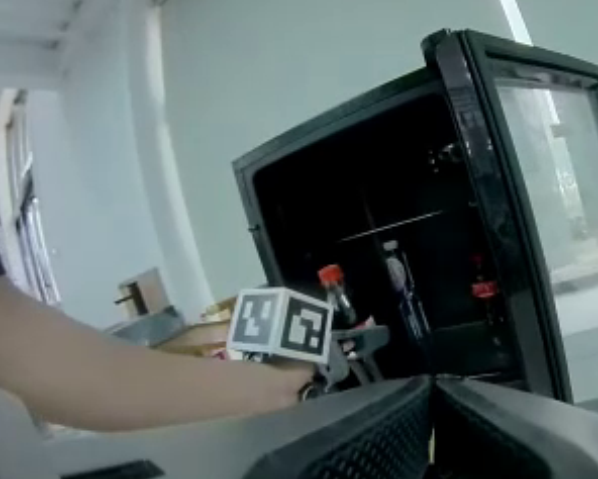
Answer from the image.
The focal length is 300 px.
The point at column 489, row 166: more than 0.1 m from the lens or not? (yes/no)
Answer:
Yes
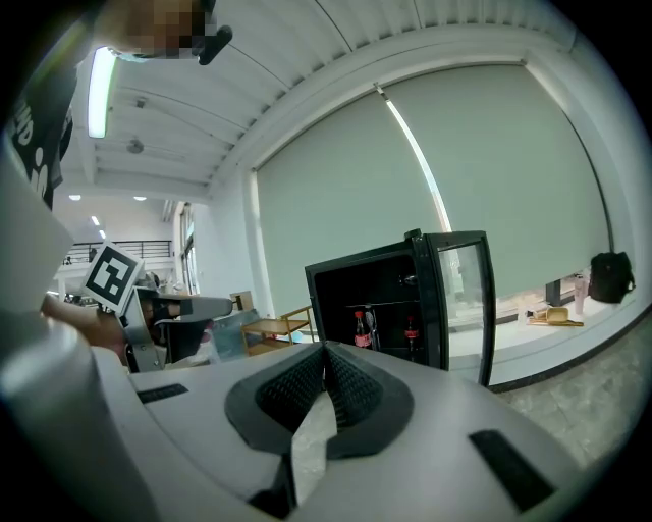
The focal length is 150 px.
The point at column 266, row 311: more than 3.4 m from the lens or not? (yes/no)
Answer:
No
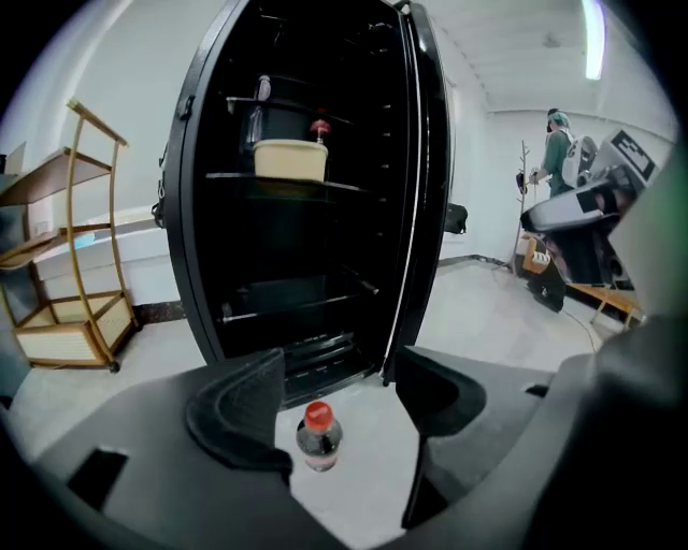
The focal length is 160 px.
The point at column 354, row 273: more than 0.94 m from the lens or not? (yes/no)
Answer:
No
